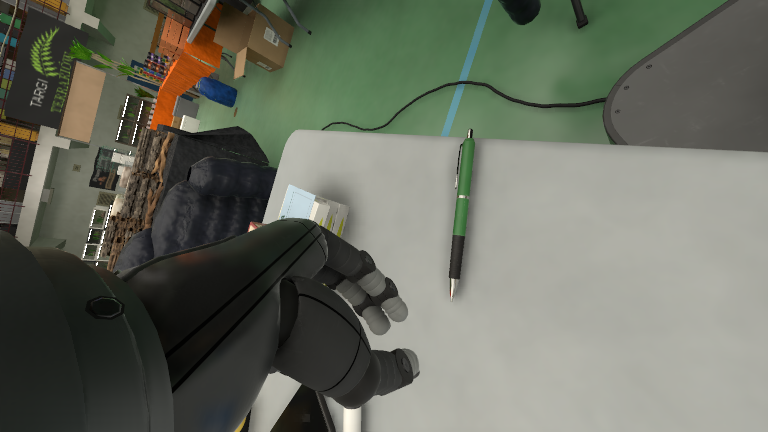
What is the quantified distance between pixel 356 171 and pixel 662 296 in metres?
0.285

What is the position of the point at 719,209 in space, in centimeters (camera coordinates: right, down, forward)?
(15.9, -0.3, 12.9)

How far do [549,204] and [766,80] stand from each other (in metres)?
0.603

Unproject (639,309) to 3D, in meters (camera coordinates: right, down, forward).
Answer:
(0.133, 0.049, 0.141)

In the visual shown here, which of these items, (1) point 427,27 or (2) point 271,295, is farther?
(1) point 427,27

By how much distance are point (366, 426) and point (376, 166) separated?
0.262 m

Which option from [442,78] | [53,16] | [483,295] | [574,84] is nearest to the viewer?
[483,295]

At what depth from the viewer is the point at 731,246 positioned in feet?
0.407

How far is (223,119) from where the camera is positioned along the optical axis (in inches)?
176.85

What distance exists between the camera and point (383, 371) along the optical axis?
97 mm

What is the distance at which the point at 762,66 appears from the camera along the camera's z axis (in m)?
0.441

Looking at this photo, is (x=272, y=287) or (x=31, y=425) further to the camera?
(x=272, y=287)

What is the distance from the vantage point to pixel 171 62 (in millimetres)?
4770

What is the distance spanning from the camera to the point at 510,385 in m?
0.177

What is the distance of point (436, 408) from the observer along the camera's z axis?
210 mm

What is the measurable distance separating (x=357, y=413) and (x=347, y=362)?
0.225 meters

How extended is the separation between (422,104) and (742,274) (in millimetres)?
1322

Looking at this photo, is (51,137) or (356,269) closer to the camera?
(356,269)

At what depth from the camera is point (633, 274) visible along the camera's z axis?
5.72 inches

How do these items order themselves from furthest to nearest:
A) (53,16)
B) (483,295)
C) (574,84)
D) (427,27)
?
(53,16), (427,27), (574,84), (483,295)

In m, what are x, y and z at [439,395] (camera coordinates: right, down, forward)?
(0.043, 0.139, 0.210)

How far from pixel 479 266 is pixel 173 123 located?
10.365 metres

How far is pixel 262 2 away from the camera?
4036 millimetres
